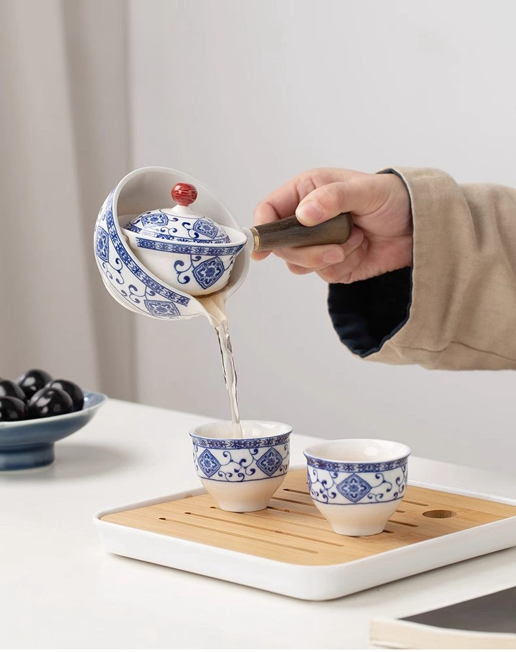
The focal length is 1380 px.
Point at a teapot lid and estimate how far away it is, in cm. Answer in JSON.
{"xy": [179, 221], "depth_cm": 86.8}
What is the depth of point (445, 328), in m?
1.089
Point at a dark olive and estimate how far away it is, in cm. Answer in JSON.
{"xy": [49, 403], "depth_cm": 104.2}
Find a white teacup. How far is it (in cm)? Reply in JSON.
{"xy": [357, 482], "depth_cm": 80.8}
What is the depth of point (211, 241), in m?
0.870
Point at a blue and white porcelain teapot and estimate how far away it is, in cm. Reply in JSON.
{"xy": [167, 244], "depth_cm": 85.6}
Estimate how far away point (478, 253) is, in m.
1.072
